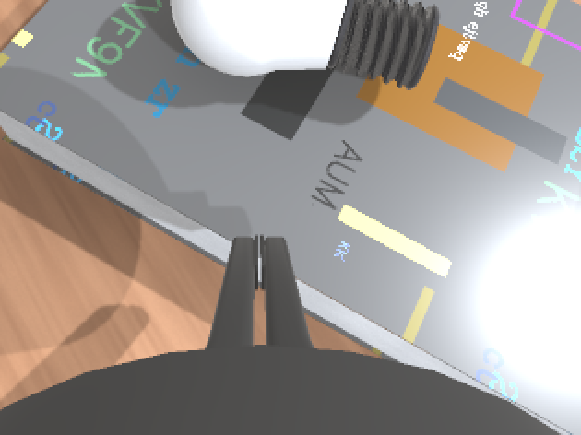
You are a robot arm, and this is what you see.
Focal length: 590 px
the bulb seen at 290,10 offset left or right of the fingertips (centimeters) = right 0.8
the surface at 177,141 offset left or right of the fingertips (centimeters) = left 2.4
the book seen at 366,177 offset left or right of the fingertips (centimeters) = right 3.2
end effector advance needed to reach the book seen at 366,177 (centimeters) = 2.9
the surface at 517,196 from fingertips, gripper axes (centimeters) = right 7.9, up 0.3, forward 2.9
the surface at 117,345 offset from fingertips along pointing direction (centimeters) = 2.2
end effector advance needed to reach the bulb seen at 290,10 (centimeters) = 2.2
